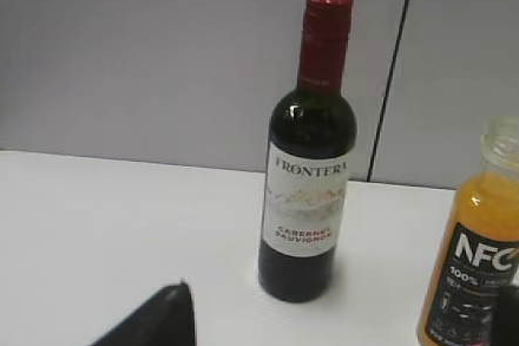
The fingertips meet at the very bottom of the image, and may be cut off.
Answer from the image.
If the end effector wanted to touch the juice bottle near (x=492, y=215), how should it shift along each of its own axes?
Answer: right 3.7in; down 2.9in; forward 8.7in
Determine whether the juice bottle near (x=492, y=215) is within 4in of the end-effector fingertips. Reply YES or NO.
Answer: NO
